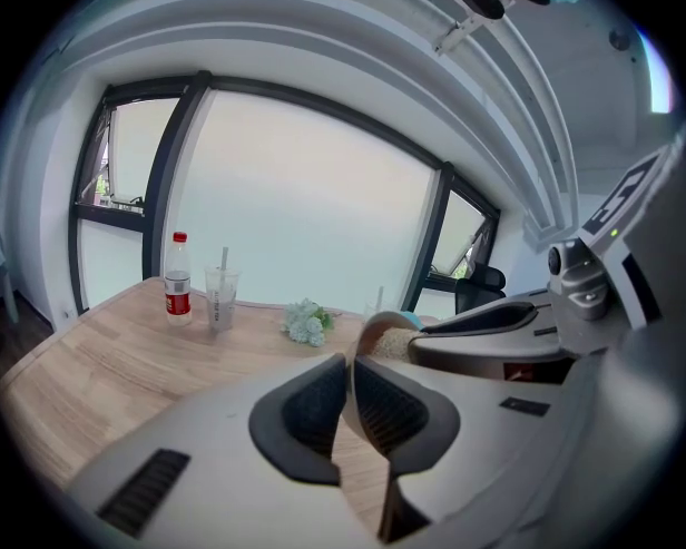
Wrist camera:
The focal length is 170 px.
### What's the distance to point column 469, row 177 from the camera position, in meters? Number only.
1.004

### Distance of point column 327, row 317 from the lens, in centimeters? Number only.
49.4

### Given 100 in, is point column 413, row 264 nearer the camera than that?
Yes.

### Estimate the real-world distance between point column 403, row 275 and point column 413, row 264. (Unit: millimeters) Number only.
109

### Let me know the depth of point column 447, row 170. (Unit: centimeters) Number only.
95.1

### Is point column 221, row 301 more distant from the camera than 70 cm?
No.

